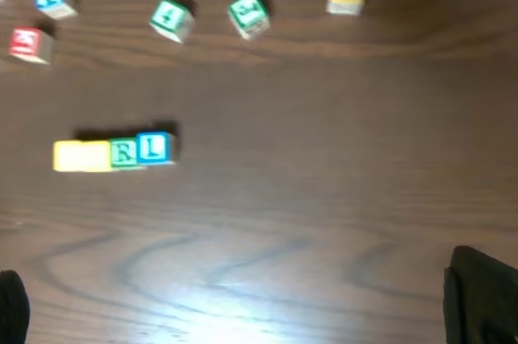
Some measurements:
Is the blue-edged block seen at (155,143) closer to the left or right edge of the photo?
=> left
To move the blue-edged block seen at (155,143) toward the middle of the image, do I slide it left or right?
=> right
